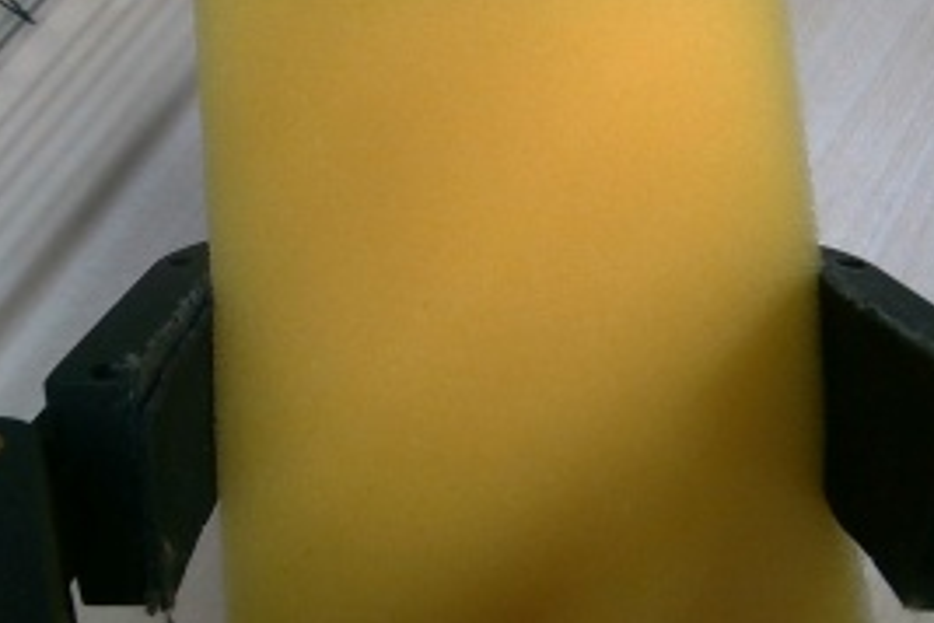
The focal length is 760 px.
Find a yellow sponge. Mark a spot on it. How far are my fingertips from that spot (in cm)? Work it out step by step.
Where the fingertips would meet: pixel (502, 285), depth ≈ 11.4 cm
Yellow sponge: pixel (515, 351), depth ≈ 8.0 cm
Ahead = object depth − fingertip depth = 8.0 − 11.4 = -3.4 cm
Right of the fingertips ≈ -0.1 cm
Down from the fingertips ≈ 0.5 cm
Straight-line distance = √(ahead² + right² + down²) = √((-3.4)² + (-0.1)² + 0.5²) = 3.4 cm
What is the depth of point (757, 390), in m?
0.082
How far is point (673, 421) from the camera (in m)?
0.081
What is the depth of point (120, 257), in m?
0.155
